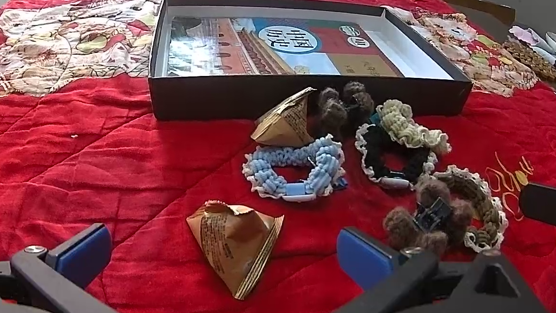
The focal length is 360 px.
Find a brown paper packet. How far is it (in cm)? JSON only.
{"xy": [236, 238], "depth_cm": 17.8}
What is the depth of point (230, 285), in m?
0.183
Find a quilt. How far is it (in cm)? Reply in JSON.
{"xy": [33, 138], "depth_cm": 27.3}
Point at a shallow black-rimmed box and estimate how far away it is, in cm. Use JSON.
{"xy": [415, 80], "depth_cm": 29.4}
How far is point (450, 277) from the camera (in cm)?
8.0
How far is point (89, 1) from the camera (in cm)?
52.9
